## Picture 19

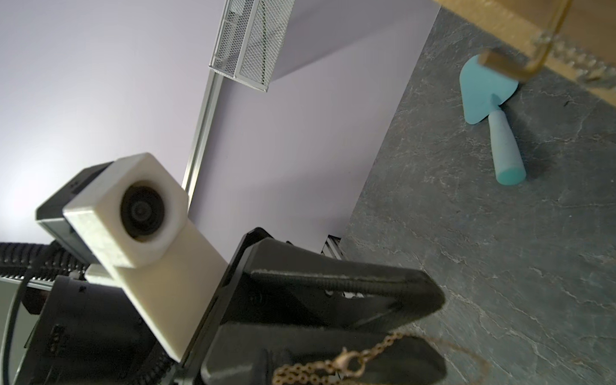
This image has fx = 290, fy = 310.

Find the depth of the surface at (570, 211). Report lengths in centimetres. 30.9
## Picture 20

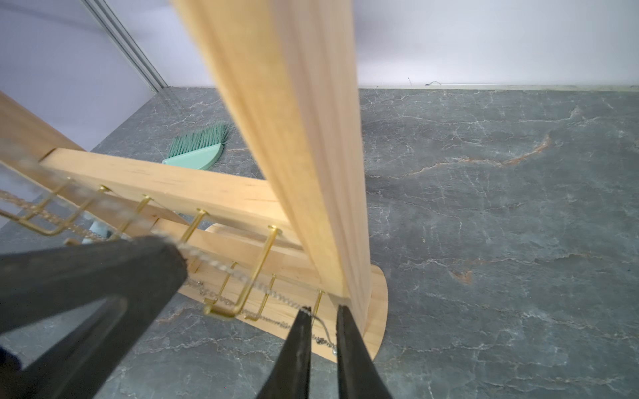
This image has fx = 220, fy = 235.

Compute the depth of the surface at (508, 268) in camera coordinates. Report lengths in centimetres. 21.8
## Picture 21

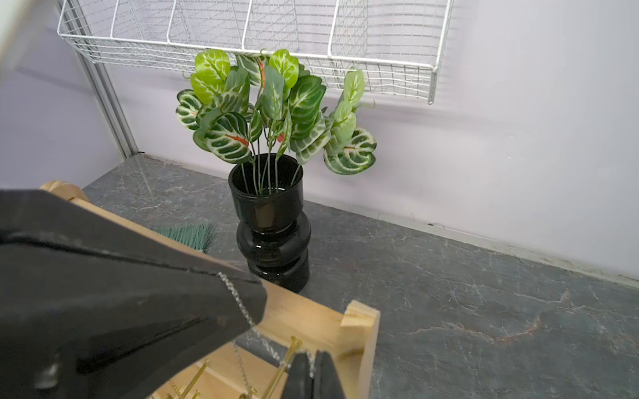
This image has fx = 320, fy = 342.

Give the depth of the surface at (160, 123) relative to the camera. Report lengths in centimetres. 73.5
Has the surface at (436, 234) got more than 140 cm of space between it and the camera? no
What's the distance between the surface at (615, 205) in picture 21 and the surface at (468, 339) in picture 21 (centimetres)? 26.3
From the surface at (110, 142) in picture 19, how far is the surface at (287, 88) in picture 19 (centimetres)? 39.9
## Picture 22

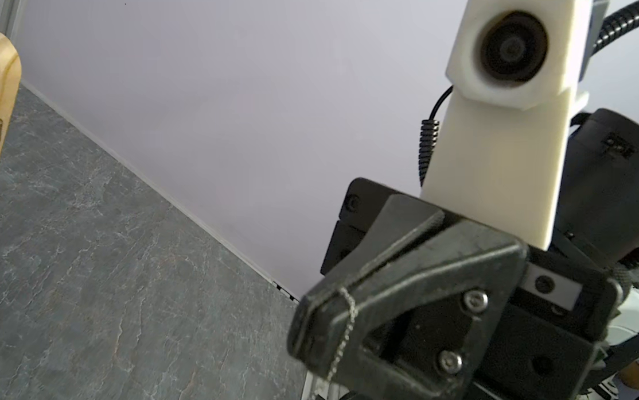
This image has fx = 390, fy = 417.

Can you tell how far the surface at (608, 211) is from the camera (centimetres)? 16.5
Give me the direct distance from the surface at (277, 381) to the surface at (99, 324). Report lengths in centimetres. 24.2
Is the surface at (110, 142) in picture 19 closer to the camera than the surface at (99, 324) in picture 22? no
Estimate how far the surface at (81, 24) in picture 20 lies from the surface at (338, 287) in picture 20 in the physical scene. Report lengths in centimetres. 82.7
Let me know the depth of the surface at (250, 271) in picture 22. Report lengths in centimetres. 64.6
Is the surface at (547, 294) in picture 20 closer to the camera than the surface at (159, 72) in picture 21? yes
